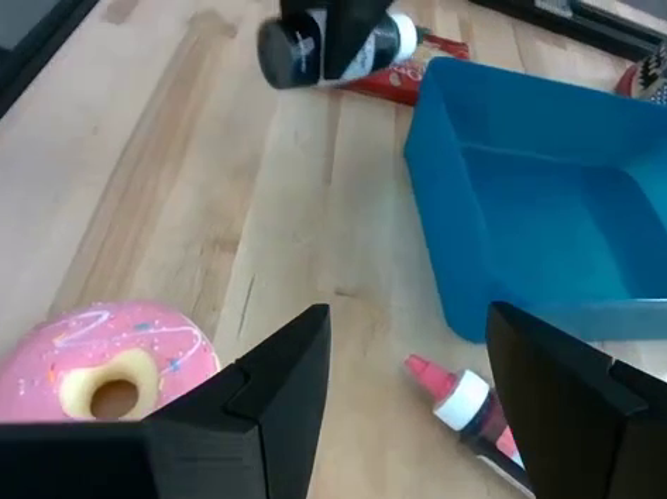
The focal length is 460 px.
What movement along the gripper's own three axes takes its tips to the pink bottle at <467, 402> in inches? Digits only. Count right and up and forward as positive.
[1.2, -3.3, 3.0]
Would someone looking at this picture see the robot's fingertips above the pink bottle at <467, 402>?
yes
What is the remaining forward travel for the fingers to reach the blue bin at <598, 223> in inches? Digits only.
10.0
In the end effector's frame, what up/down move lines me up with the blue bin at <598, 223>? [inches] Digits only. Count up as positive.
-2.0
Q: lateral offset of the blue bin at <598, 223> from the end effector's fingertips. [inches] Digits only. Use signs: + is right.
6.5
